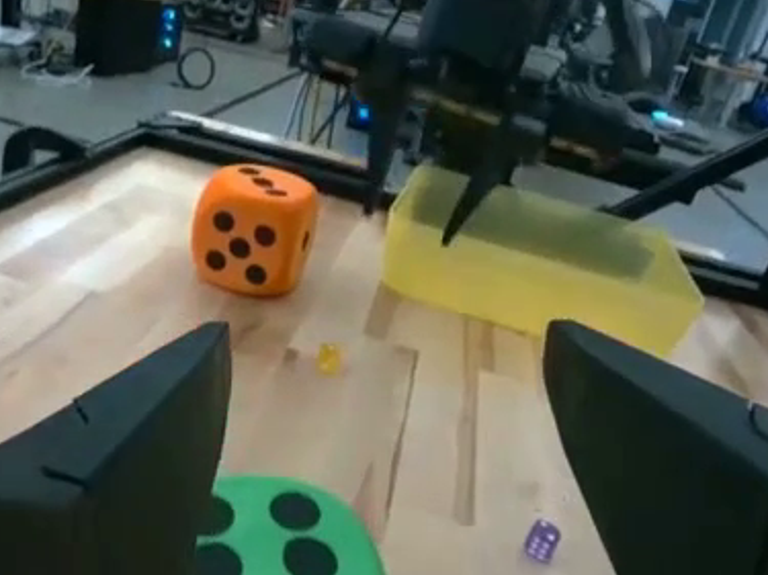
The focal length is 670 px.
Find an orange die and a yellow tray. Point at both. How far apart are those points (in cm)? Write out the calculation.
Orange die: pixel (257, 209), depth ≈ 48.8 cm
Yellow tray: pixel (543, 262), depth ≈ 51.9 cm
Offset in the image plane ≈ 22.4 cm
Depth offset = 51.9 − 48.8 = 3.1 cm
Distance = √(offset in the image plane² + depth offset²) = √(22.4² + 3.1²) = 22.6 cm
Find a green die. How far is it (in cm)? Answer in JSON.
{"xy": [283, 541], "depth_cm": 20.7}
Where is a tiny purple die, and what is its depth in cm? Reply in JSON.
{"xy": [543, 537], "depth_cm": 32.5}
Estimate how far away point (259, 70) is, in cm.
520.5
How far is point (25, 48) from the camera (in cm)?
438.4
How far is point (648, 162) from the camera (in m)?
1.025
